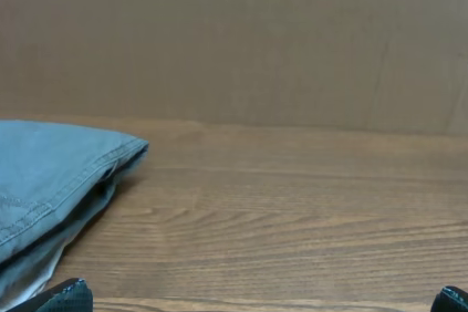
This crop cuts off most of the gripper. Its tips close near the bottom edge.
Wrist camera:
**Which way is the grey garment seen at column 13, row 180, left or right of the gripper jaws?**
left

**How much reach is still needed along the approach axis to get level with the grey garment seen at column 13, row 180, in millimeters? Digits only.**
194

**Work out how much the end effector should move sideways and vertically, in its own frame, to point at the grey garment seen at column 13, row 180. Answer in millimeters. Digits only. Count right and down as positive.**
-211, 65

